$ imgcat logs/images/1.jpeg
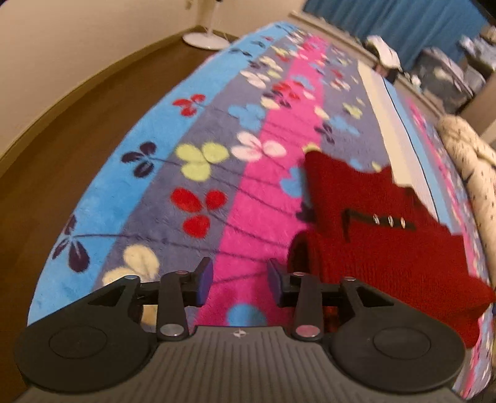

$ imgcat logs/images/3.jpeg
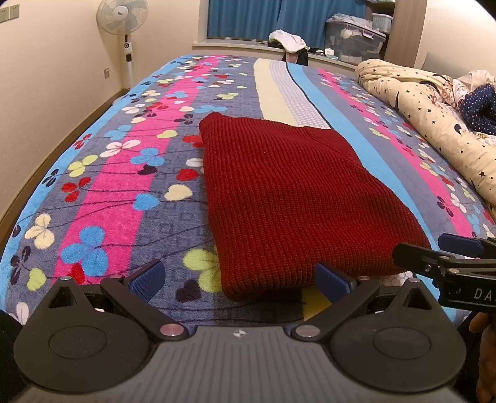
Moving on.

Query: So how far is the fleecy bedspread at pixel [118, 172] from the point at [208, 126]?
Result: 174 mm.
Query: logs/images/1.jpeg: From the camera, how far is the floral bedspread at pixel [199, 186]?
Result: 254 mm.
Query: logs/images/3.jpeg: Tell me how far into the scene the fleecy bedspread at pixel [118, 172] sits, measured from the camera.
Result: 353 mm.
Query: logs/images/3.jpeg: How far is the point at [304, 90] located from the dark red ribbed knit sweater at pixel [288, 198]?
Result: 826 mm.
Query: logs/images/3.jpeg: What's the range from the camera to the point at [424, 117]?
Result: 719 mm.
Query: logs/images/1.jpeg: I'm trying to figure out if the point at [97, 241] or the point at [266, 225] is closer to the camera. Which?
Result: The point at [97, 241].
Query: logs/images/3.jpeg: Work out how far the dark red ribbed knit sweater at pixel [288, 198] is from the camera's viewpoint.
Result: 228 mm.
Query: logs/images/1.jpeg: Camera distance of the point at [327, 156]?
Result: 316 mm.
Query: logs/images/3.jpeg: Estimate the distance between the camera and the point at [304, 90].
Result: 861 mm.
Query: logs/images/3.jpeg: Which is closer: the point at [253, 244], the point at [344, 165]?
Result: The point at [253, 244].
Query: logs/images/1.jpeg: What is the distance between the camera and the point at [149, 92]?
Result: 1084 mm.
